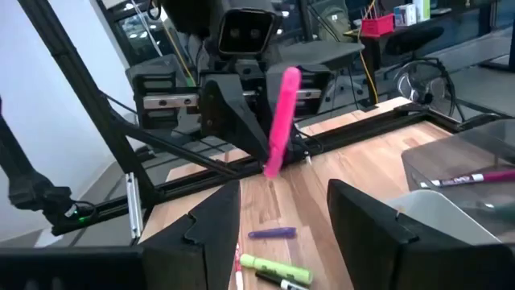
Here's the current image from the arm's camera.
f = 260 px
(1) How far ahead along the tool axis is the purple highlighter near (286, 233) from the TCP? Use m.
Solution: 0.274 meters along the approach axis.
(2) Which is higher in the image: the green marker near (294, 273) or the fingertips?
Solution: In the image, the fingertips appear higher than the green marker near (294, 273).
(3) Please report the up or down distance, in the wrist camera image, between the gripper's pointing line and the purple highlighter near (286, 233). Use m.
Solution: It's 0.245 meters down.
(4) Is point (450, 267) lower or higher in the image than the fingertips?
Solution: Point (450, 267) is lower in the image.
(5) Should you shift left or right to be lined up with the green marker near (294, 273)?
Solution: Right!
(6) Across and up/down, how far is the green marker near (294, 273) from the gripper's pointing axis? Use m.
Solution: You'd move 0.035 meters right and 0.244 meters down.
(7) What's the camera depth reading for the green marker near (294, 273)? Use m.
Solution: Looks like 0.368 meters.
